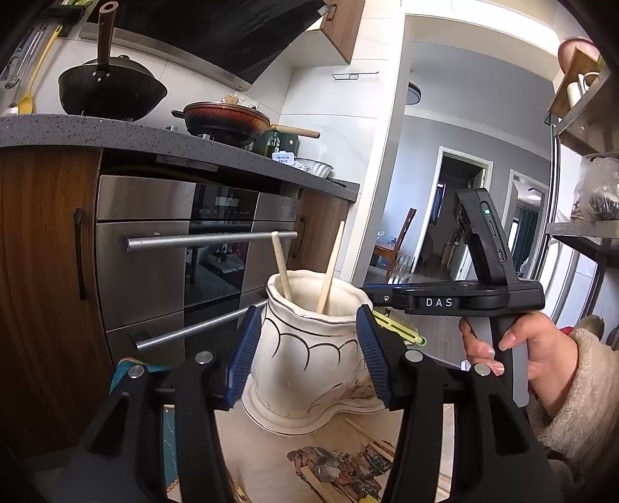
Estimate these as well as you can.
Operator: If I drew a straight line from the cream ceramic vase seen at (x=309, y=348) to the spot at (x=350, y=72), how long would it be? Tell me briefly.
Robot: Roughly 1409 mm.
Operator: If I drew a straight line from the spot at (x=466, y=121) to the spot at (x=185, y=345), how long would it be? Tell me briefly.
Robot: Roughly 4285 mm.
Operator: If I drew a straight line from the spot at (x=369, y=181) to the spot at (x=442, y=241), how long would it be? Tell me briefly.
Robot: Roughly 4197 mm.
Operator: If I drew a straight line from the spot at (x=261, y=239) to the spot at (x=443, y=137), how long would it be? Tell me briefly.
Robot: Roughly 3727 mm.
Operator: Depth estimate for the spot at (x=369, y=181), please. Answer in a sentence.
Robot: I'd say 1075 mm.
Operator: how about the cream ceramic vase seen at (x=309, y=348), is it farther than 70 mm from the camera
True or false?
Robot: true
